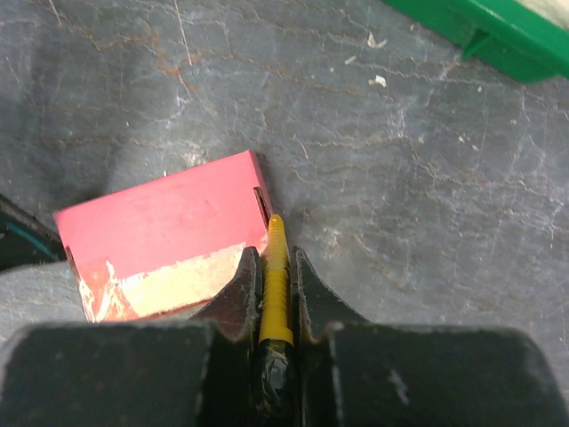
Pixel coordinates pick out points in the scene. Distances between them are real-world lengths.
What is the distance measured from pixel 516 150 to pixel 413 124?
0.227ft

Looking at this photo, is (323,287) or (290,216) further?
(290,216)

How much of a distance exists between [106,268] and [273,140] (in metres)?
0.131

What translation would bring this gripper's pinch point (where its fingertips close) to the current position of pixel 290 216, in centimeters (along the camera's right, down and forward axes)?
(0.7, -1.6, 8.2)

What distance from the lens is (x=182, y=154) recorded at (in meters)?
0.230

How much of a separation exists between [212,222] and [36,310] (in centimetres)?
15.3

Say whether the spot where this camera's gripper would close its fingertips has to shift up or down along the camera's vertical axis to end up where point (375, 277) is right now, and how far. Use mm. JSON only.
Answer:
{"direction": "down", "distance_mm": 24}

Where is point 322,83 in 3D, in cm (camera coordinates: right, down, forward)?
(2.5, -8.4, 22.2)

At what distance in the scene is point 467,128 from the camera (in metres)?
0.222

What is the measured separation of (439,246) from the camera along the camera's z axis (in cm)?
23.0

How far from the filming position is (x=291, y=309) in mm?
100

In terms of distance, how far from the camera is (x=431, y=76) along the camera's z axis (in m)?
0.220

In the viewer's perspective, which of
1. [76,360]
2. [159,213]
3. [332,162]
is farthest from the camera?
[332,162]

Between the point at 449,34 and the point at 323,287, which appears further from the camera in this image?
the point at 449,34

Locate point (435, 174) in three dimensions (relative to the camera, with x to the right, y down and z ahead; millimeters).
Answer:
(99, -25, 225)

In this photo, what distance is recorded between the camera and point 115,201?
0.207m

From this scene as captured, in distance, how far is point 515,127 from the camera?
0.221 meters

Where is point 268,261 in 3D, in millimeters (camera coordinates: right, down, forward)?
(-5, 18, 132)

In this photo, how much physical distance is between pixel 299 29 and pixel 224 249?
146mm

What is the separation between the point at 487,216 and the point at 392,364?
0.759ft

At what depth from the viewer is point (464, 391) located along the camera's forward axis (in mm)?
31

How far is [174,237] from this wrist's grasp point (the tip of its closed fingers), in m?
0.084

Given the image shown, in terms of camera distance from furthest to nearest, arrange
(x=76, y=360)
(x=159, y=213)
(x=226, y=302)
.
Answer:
(x=159, y=213) → (x=226, y=302) → (x=76, y=360)

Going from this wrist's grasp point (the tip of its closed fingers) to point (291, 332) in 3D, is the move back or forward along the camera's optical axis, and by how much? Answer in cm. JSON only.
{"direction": "back", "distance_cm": 6.0}

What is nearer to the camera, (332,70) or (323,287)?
(323,287)

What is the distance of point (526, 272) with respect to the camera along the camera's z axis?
22.9 cm

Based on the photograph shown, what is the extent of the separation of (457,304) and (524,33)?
16.3 cm
